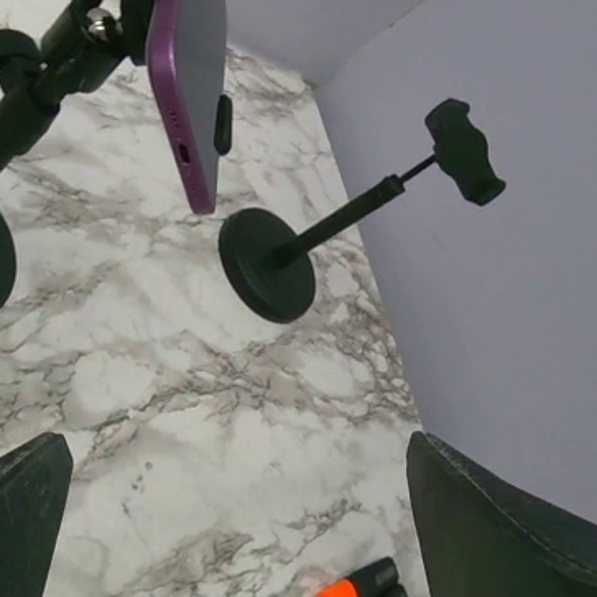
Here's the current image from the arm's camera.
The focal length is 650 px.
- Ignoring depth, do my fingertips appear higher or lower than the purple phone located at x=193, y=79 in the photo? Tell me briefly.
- The fingertips are lower in the photo.
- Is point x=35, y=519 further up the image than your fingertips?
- No.
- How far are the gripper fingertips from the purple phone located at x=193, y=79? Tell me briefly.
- The purple phone located at x=193, y=79 is located 13.8 cm from the end effector's fingertips.
